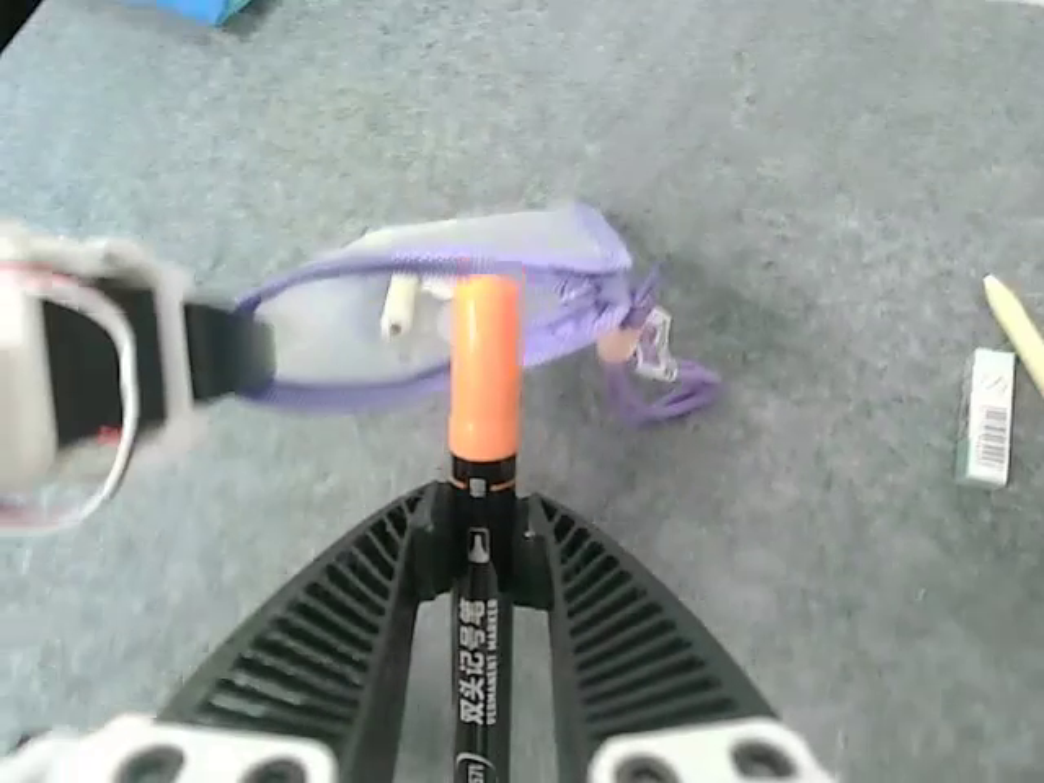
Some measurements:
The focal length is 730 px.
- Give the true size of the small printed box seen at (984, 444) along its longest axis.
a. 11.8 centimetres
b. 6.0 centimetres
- b.
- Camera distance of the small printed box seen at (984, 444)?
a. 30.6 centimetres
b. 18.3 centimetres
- a.
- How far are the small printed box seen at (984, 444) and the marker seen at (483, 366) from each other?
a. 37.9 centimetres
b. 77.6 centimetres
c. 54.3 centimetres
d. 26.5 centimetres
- d.
